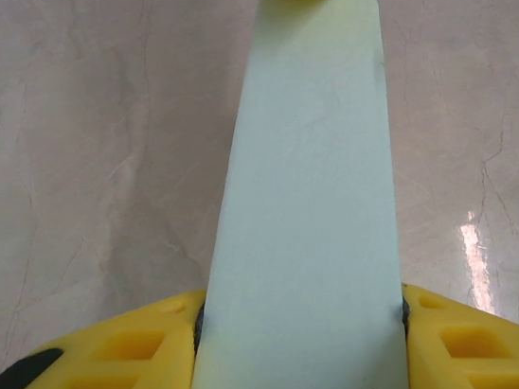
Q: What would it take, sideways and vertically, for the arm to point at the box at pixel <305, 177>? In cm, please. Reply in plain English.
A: To center the box at pixel <305, 177> on the tool axis, the gripper moves 0.2 cm to the right and 3.1 cm up.
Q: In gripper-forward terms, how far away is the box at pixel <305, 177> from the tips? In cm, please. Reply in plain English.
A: The remaining forward travel before the fingers are even with the box at pixel <305, 177> is 1.1 cm.
